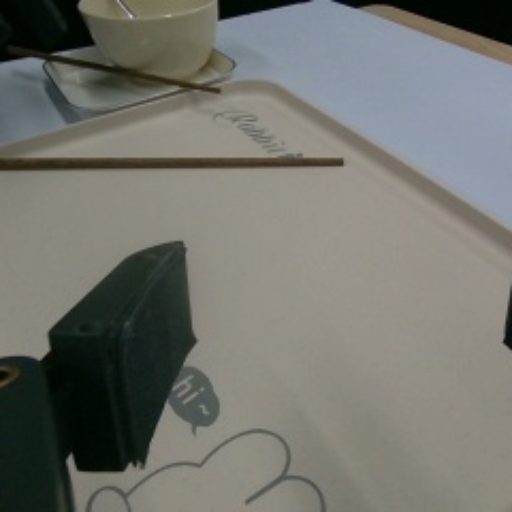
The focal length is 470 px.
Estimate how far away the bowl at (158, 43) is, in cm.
39.7
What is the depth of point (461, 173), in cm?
32.1
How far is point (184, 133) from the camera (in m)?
0.36
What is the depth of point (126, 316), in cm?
7.1
